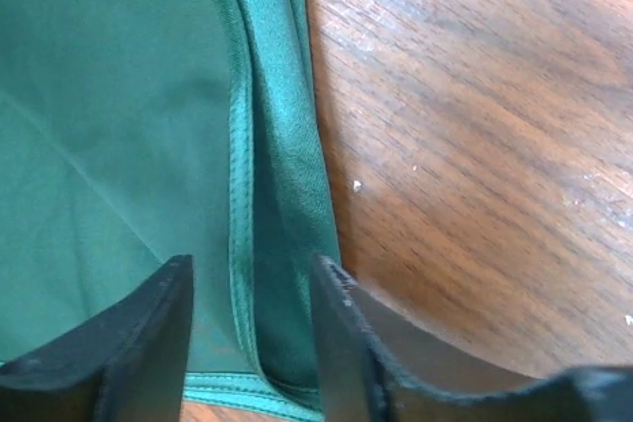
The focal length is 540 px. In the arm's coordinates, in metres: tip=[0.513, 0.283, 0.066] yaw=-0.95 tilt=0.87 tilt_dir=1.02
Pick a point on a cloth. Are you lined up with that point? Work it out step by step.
Cloth: at (87, 30)
Where the gripper would land if lowered vertically: (296, 244)
Error right in the picture ≈ -0.087 m
Error up in the picture ≈ 0.079 m
Picture right, in the arm's axes = (cos(yaw), sin(yaw)) = (cos(-0.95), sin(-0.95)) = (0.582, -0.813)
Picture up, in the arm's axes = (-sin(yaw), cos(yaw)) = (0.813, 0.582)
Move = error right · picture right + error up · picture up = -0.087 · (0.582, -0.813) + 0.079 · (0.813, 0.582) = (0.014, 0.117) m
New position = tip + move = (0.513, 0.283) + (0.014, 0.117) = (0.527, 0.400) m
Distance to move = √(0.014² + 0.117²) = 0.118 m
Lined up (within 0.02 m)? 0.118 ≥ 0.02, so no
